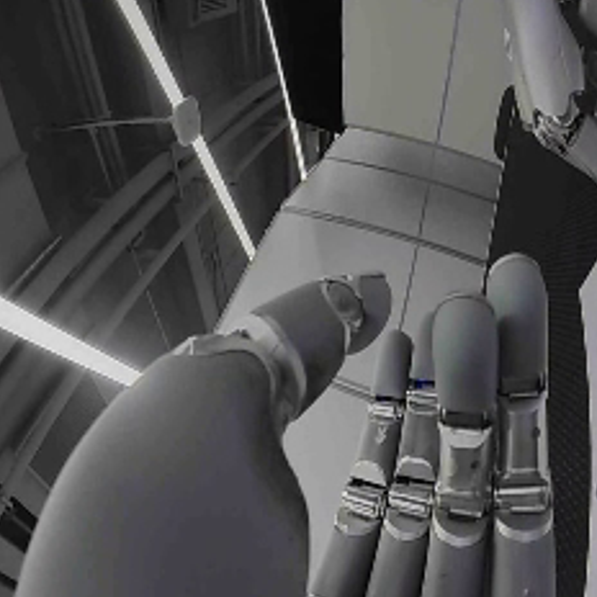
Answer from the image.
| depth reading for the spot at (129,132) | 2.67 metres |
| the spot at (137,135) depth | 2.74 metres |
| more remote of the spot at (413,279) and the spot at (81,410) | the spot at (81,410) |
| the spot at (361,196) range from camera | 2.22 metres |
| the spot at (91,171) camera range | 2.61 metres |
